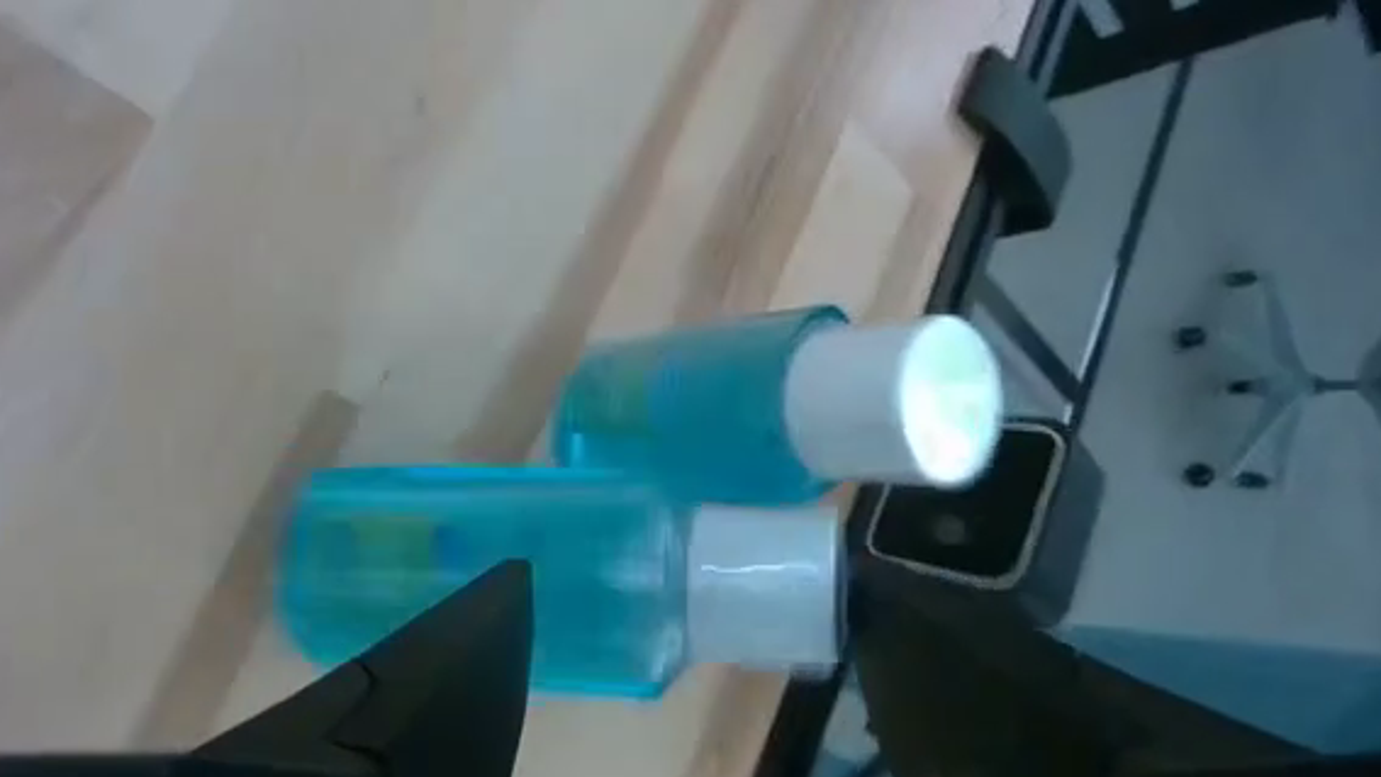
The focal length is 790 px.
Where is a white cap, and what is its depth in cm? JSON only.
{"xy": [892, 386], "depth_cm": 10.7}
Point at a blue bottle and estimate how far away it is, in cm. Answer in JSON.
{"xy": [398, 532], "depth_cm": 13.1}
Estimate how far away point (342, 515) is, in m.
0.137
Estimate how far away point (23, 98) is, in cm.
12.2
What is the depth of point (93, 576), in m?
0.129
